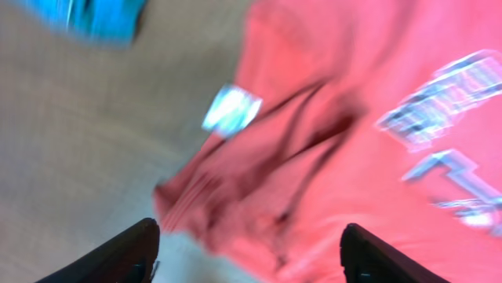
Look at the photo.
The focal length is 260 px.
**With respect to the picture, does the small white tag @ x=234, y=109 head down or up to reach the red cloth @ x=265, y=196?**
down

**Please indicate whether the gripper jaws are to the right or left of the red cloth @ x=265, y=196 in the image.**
left

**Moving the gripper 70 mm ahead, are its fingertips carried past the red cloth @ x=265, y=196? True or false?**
false

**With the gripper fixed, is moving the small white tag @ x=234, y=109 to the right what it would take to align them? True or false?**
true

